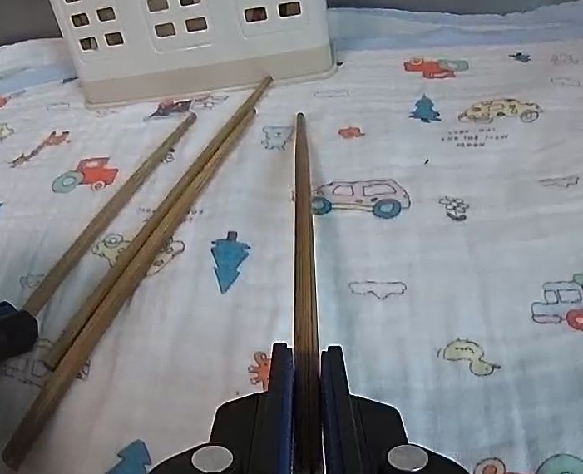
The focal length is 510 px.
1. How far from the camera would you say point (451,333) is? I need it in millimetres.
180 millimetres
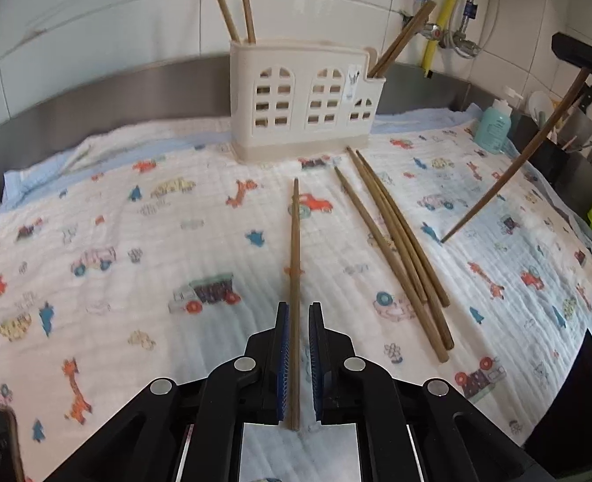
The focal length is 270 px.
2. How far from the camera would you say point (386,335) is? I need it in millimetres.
182 millimetres
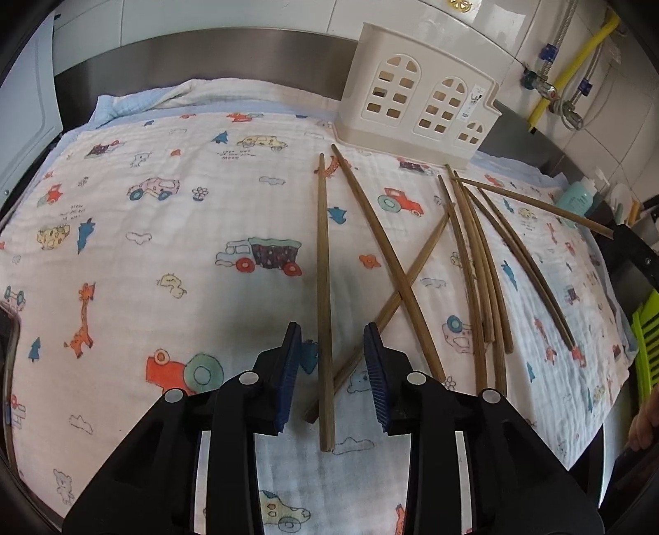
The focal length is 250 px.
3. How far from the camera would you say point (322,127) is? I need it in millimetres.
272 millimetres
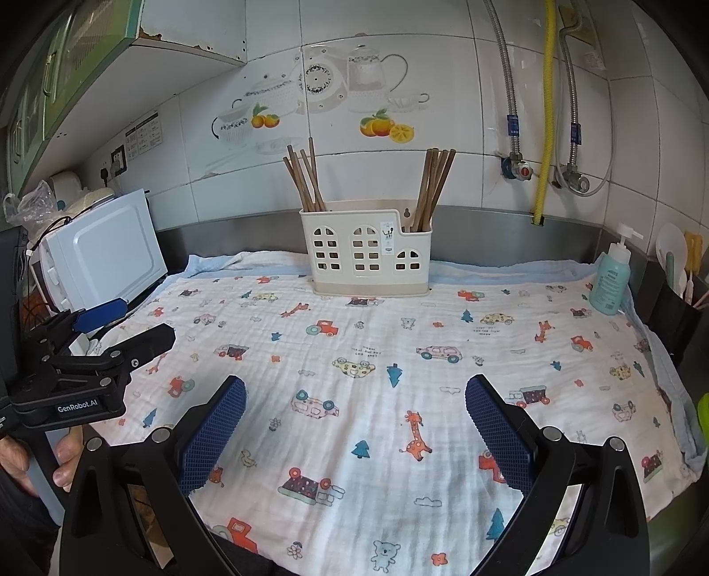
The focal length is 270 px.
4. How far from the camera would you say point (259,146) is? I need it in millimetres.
480 millimetres
